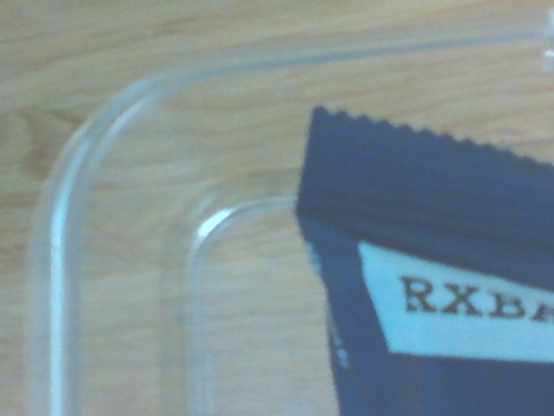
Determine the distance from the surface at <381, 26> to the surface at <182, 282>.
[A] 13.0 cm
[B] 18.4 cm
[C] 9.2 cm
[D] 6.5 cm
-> C
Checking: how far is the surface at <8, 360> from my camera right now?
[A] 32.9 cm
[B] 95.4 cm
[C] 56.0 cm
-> A
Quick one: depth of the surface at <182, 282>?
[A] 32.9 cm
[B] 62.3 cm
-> A
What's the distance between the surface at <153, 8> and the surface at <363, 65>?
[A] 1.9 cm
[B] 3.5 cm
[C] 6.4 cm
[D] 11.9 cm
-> C
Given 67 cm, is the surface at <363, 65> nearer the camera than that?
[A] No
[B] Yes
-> B
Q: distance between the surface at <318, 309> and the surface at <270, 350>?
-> 1.7 cm.
